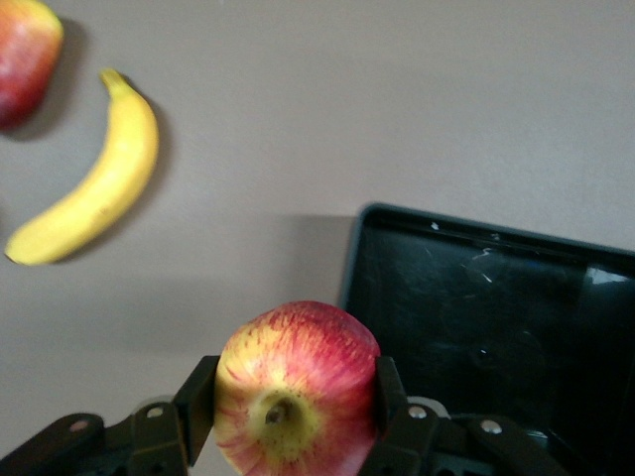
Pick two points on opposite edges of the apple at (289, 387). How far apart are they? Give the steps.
Real span ≈ 5.7 cm
Opposite edges: (215, 386), (374, 390)
Span in the image = sqrt((374 - 215)^2 + (390 - 386)^2) = 159 px
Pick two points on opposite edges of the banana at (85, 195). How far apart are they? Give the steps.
Real span ≈ 16.7 cm
Opposite edges: (49, 262), (140, 96)
Span in the image = sqrt((140 - 49)^2 + (262 - 96)^2) = 189 px
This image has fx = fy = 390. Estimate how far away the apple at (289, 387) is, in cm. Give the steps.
Depth = focal length * real span / span in the image = 390 * 5.7 / 159 = 14.0 cm
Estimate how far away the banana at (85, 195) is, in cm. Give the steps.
Depth = focal length * real span / span in the image = 390 * 16.7 / 189 = 34.5 cm
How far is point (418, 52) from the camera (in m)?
0.35
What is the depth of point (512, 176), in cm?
36.3
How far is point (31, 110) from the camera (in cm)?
32.7
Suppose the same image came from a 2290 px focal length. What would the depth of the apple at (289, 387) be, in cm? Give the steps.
Depth = focal length * real span / span in the image = 2290 * 5.7 / 159 = 82.1 cm
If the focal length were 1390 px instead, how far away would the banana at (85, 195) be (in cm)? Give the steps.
Depth = focal length * real span / span in the image = 1390 * 16.7 / 189 = 122.8 cm
